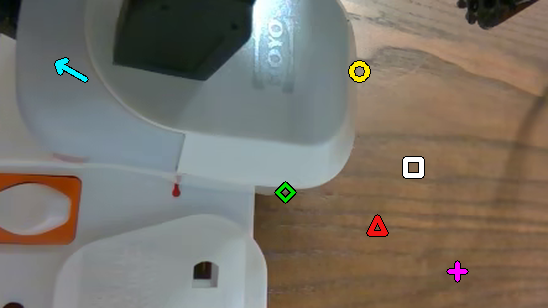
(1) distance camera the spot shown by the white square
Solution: 6.4 inches.
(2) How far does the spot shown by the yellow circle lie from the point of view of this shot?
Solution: 6.3 inches.
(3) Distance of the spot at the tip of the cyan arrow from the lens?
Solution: 2.6 inches.
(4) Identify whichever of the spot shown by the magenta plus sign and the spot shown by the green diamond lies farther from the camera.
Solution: The spot shown by the magenta plus sign.
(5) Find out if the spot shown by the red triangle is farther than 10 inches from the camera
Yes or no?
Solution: No.
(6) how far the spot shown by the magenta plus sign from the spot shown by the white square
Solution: 1.8 inches.
